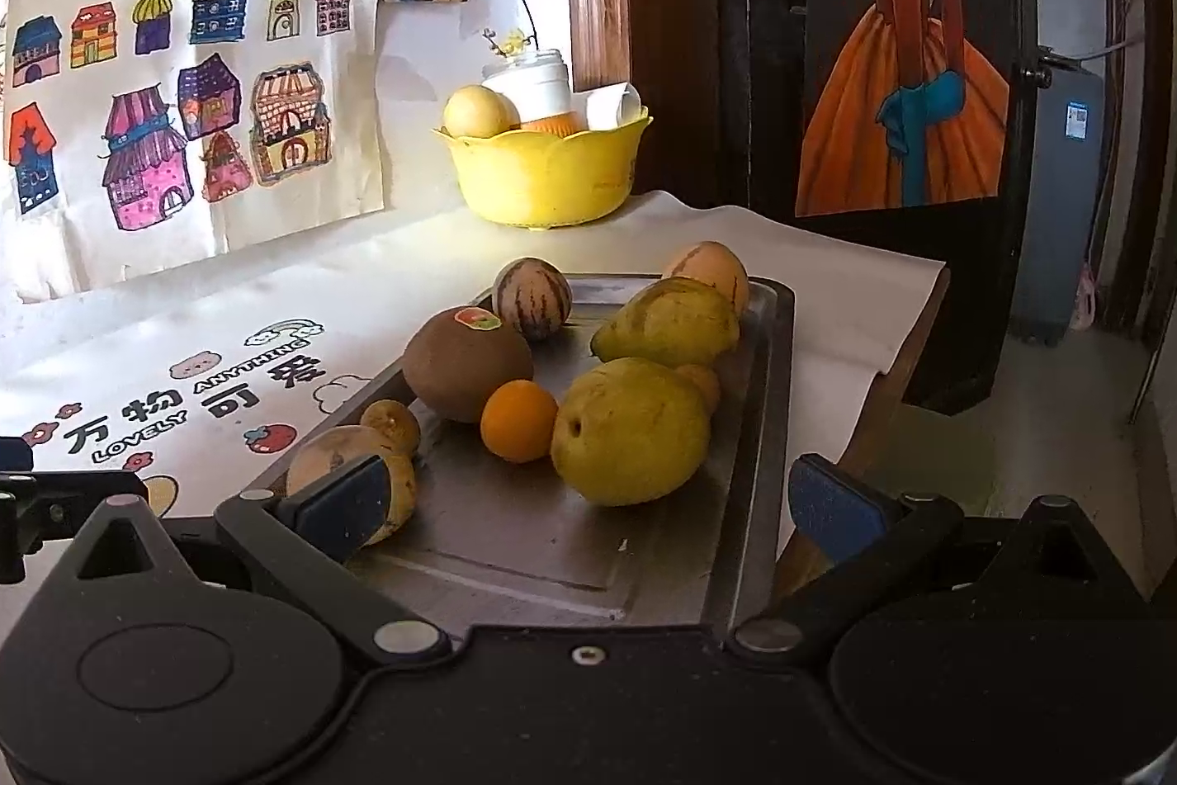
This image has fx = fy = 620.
What's the actual width across the pale fruit at (474, 112)? No need to be exact.
0.06 m.
Can you tell how far the pale fruit at (474, 112) is from the camera? No need to be exact.
0.50 m.
Can you tell me which is farther away, the yellow bowl or the sticker at (474, 317)?
The yellow bowl.
